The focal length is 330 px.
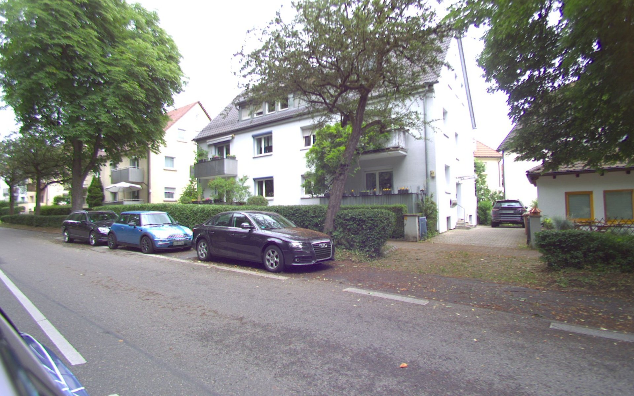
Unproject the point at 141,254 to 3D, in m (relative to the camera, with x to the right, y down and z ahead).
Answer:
(-5.71, 1.87, 11.03)

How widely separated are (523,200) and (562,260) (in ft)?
78.3

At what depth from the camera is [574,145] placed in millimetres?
7978

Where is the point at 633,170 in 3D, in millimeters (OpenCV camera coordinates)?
(11058, -886, 11345)

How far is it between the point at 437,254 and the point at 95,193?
36.2 metres

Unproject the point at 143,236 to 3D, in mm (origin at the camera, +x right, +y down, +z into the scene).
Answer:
(-5702, 1292, 11163)

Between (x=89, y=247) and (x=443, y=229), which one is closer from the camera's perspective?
(x=89, y=247)

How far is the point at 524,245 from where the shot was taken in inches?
441

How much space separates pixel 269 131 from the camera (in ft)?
70.2

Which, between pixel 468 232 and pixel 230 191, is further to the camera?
pixel 230 191

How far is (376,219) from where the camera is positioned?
29.7 ft

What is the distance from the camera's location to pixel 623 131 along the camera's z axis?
6.75 meters

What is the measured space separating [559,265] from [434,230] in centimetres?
744

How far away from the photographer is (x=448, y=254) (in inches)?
374

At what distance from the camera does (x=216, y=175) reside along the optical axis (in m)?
22.9

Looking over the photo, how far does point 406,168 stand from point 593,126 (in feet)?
27.7

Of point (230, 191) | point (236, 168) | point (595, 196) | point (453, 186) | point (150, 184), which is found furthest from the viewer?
point (150, 184)

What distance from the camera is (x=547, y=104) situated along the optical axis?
8361 millimetres

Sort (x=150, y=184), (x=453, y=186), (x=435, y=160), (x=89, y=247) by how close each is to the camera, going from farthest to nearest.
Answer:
(x=150, y=184), (x=453, y=186), (x=435, y=160), (x=89, y=247)

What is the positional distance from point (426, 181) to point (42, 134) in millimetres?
27323

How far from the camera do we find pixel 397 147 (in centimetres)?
1569

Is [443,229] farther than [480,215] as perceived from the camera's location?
No

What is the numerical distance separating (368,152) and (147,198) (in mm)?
22682
